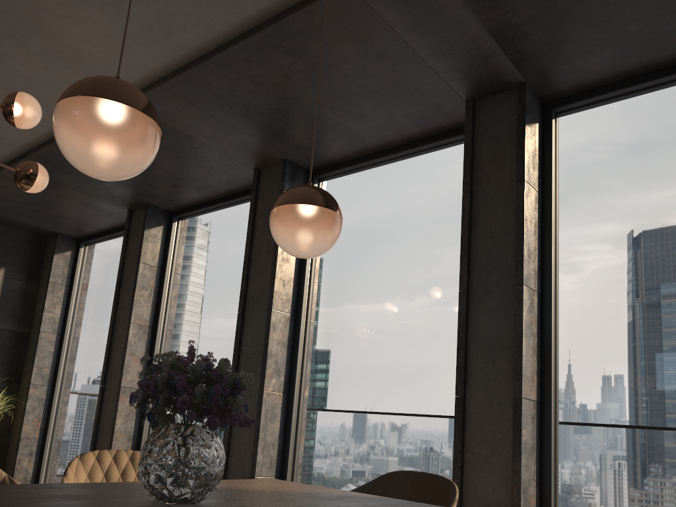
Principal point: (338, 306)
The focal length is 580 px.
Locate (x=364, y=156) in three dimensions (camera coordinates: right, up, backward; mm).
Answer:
(201, 1135, -4386)

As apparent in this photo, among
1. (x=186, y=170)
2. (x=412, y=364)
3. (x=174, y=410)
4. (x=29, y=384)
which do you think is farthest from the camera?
(x=29, y=384)

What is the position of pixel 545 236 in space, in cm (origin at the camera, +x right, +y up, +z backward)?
(119, 41, -335)

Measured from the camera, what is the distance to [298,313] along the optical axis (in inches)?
177

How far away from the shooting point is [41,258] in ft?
23.4

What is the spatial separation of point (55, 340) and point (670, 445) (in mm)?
6384

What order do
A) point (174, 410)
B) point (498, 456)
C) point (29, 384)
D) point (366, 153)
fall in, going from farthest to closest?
point (29, 384) → point (366, 153) → point (498, 456) → point (174, 410)

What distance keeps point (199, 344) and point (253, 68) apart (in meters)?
2.65

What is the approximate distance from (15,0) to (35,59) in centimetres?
54

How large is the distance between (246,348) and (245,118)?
1673mm

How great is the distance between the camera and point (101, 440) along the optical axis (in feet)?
17.9

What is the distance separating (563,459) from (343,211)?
2.36 metres

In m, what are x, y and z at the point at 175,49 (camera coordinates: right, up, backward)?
(-0.94, 1.50, -3.38)

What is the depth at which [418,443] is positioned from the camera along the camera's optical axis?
3644mm

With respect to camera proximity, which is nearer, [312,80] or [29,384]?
[312,80]

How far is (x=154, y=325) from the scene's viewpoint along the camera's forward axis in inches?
225

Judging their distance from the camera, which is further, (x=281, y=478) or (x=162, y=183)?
(x=162, y=183)

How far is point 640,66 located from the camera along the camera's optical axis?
124 inches

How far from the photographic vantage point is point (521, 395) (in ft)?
9.80

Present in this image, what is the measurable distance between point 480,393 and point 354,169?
6.97ft

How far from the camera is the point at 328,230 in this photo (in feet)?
5.99

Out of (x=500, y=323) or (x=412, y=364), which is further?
(x=412, y=364)

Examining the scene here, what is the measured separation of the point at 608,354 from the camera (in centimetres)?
304
